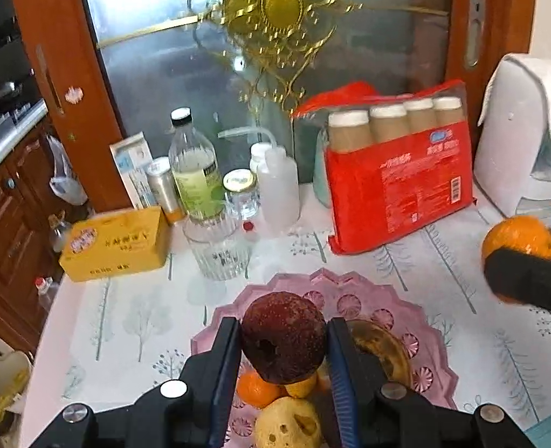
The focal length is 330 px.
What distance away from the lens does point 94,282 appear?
49.0 centimetres

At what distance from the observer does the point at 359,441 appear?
2.50 inches

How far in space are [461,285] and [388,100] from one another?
28.9cm

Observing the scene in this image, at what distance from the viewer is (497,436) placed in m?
0.052

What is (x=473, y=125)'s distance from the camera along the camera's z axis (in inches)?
21.71

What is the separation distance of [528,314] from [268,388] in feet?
1.269

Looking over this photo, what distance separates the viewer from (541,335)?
1.121ft

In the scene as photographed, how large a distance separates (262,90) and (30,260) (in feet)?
4.329

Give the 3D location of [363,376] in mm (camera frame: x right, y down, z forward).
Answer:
(24, 42, 82)

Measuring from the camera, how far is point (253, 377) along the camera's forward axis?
0.310m

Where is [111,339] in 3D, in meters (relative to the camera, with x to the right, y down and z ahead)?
(-0.233, 0.161, 0.409)

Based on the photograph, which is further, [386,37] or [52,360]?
[386,37]

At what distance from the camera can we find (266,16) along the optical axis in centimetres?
44.5

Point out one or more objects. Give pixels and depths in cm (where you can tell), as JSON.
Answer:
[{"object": "dark red wrinkled fruit", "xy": [283, 343], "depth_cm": 10.5}, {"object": "pink glass fruit bowl", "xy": [434, 367]}]

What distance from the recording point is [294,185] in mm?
513

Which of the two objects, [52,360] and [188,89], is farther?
[188,89]

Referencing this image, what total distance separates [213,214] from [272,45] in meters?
0.292

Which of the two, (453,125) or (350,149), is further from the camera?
(453,125)
